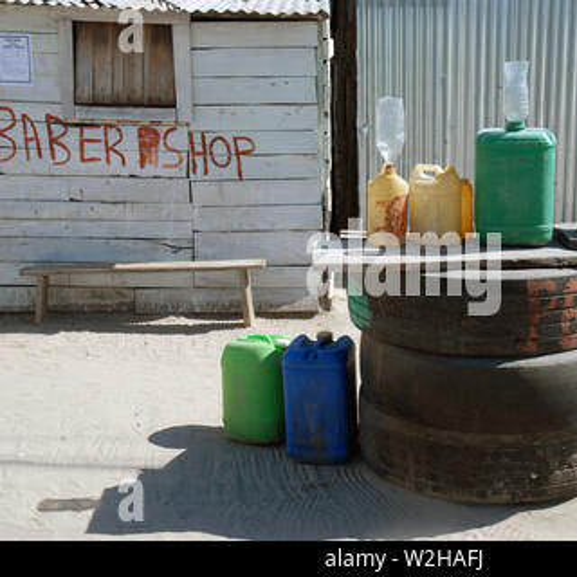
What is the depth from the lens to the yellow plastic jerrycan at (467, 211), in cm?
501.6
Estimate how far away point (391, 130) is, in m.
5.004
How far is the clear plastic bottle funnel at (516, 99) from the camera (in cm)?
484.0
